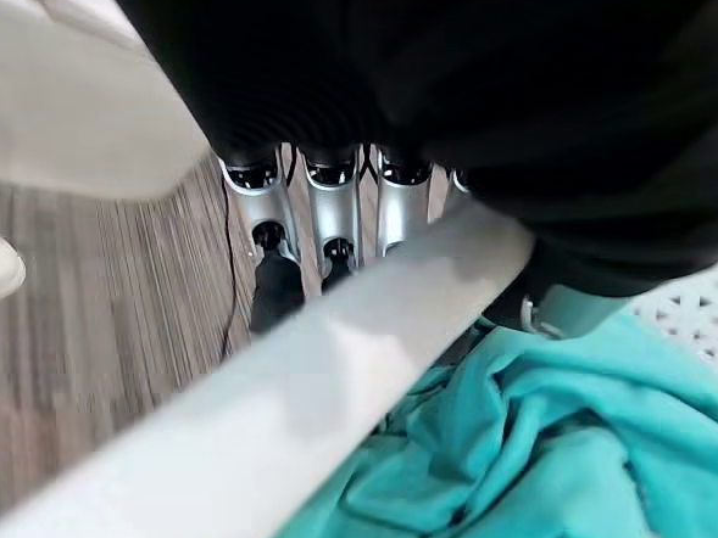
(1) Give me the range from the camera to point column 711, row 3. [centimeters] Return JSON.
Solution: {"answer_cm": 3.8}
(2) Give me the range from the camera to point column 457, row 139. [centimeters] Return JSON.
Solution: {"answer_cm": 6.4}
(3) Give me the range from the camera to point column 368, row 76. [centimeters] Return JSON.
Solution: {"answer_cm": 6.2}
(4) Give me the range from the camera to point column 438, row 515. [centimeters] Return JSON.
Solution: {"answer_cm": 10.8}
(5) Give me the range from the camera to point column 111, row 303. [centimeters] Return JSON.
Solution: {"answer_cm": 67.8}
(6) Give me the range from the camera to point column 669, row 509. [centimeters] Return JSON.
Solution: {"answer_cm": 12.4}
